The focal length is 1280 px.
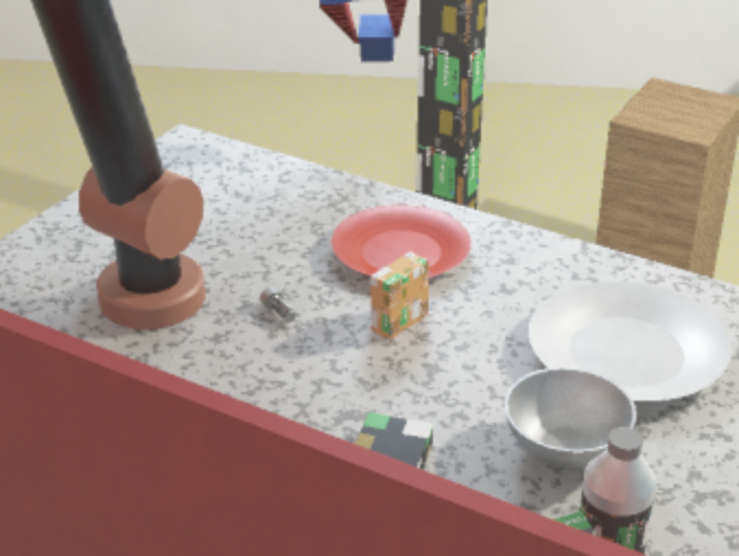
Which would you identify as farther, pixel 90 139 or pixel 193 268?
pixel 193 268

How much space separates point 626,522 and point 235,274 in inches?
25.98

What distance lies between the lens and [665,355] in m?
1.462

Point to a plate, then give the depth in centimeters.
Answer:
[632,338], 149.0 centimeters

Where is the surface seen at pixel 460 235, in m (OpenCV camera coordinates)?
(0.117, -0.055, 1.656)

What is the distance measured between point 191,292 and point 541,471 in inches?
18.71

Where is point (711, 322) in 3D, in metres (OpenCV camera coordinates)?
(0.400, 0.052, 1.485)

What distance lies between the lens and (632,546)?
1151mm

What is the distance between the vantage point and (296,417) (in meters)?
1.382

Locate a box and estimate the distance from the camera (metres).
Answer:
(399, 296), 1.473 metres

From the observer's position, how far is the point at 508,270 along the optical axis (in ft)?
5.307

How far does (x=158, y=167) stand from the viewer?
1.439 meters

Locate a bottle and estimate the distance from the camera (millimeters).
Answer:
[619,491], 1117 millimeters

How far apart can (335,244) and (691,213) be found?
57.81 inches

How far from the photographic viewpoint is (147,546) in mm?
1194

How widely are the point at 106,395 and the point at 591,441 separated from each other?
518 mm

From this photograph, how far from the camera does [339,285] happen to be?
62.59 inches

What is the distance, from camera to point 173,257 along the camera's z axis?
1484mm
